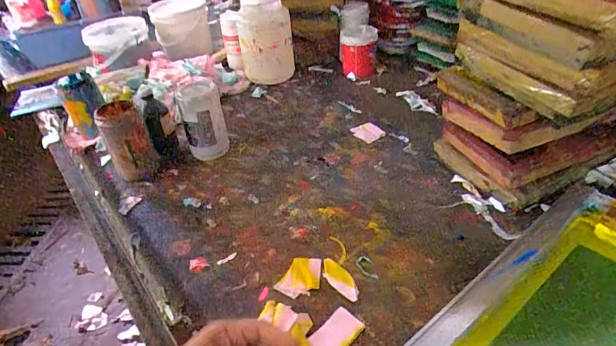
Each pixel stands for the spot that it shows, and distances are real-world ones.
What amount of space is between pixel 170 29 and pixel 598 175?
1198mm

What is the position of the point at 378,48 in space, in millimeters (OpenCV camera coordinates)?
(216, -383, 1238)

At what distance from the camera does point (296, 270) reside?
2.213 feet

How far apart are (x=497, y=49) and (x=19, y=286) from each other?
2064mm

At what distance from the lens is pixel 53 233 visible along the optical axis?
201.8cm

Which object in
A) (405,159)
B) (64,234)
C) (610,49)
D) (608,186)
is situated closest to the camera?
(610,49)

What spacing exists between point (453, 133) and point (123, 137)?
699 mm

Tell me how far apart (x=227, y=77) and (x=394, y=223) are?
74.3cm

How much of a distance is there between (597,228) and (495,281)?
23.4 cm

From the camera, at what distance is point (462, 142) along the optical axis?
33.50 inches

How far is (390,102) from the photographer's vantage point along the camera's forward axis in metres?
1.15

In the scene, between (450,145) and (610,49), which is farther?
(450,145)

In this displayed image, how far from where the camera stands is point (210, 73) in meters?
1.24

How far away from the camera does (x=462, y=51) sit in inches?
29.76

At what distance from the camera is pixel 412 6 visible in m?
1.15

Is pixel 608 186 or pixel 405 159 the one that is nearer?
pixel 608 186

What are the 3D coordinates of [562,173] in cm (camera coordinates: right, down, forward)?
(48.9, 0.2, 77.2)

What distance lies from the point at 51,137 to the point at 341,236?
0.84 meters

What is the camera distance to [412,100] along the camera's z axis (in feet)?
3.56

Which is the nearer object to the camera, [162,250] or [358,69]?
[162,250]

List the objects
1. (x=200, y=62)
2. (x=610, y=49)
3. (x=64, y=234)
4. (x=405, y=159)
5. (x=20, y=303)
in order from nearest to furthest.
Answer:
(x=610, y=49) < (x=405, y=159) < (x=200, y=62) < (x=20, y=303) < (x=64, y=234)

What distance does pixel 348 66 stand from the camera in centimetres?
131.7

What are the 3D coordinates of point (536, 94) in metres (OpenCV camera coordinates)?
(0.370, -0.127, 0.652)
